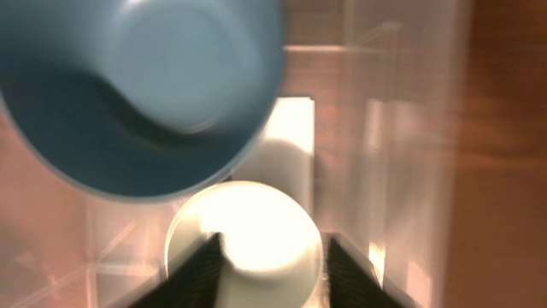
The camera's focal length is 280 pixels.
**Question:** What horizontal-and-vertical displacement aligns the gripper with the light blue cup, in cm?
**Answer:** 11.3 cm to the left / 3.1 cm up

**Question:** How much approach distance remains between the fingertips and the light blue cup, in cm?
**Answer:** About 17.2 cm

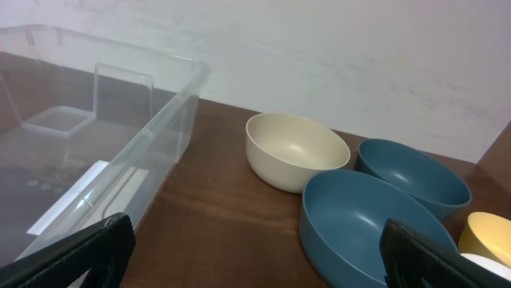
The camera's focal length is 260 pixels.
**Question:** How much approach distance remains between the fingertips and the white bowl located at [295, 148], in cm?
**Answer:** About 36.8 cm

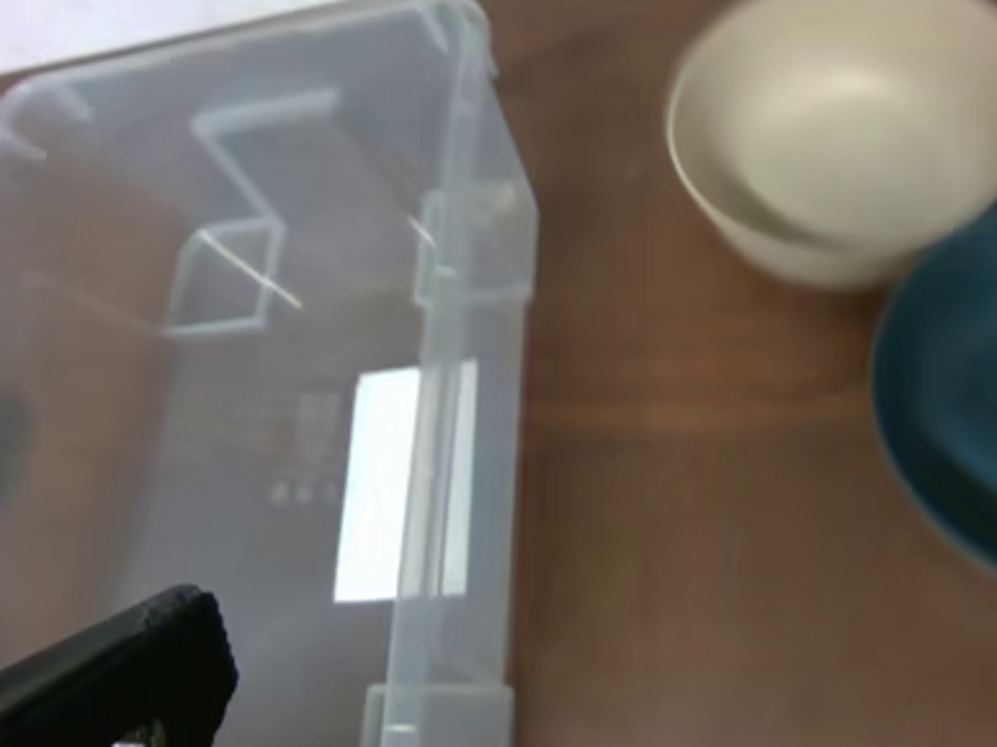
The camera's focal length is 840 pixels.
**Question:** How much approach distance remains between the fingertips and the white bowl located at [856, 94], in cm?
**Answer:** About 41.0 cm

